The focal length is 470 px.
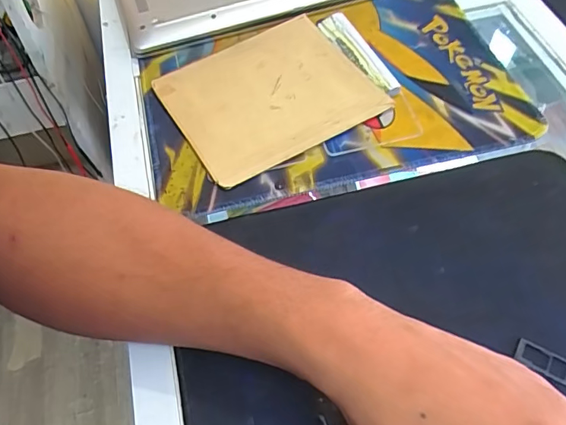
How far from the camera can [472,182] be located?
1.137 feet

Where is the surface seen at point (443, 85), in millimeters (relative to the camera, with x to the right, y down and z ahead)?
(133, -105, 399)

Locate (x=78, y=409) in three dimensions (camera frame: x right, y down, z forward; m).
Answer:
(-0.564, 0.541, 1.231)

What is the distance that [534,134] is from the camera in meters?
0.369

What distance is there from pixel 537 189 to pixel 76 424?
1291mm

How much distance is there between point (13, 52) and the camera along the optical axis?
860 millimetres

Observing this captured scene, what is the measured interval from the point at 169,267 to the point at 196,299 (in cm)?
2.3

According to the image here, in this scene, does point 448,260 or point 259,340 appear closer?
point 259,340

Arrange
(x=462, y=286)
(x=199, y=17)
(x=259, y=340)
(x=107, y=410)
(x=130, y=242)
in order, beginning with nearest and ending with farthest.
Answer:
(x=259, y=340)
(x=130, y=242)
(x=462, y=286)
(x=199, y=17)
(x=107, y=410)

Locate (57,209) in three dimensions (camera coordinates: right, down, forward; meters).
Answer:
(-0.128, -0.002, 0.260)

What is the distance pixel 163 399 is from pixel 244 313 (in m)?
0.086

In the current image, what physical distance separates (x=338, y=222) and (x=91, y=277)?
16.7 cm

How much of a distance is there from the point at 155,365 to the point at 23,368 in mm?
1292

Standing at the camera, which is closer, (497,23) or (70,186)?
(70,186)

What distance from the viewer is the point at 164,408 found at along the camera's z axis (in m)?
0.260

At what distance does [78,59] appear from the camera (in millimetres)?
1127

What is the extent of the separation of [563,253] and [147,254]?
0.861 ft

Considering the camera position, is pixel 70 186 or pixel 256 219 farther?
pixel 256 219

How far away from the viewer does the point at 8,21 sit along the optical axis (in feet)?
2.697

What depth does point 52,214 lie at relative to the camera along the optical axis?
0.257 meters

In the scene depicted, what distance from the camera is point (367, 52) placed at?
0.416 m

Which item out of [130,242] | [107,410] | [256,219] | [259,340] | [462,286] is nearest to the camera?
[259,340]

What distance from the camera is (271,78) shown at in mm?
402
